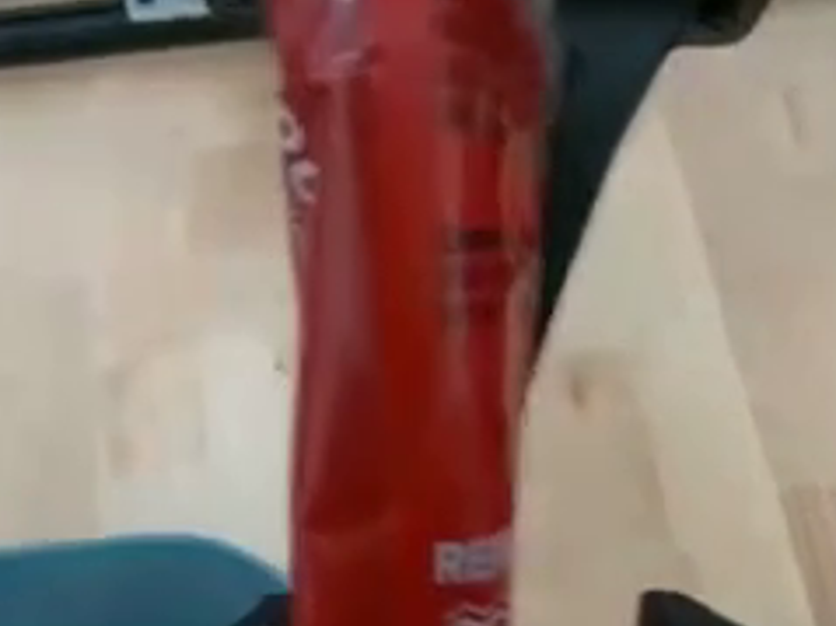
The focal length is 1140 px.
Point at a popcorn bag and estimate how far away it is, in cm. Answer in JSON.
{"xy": [411, 43], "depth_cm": 7.5}
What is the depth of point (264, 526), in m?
0.469
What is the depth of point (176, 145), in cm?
55.0
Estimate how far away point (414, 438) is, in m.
0.078
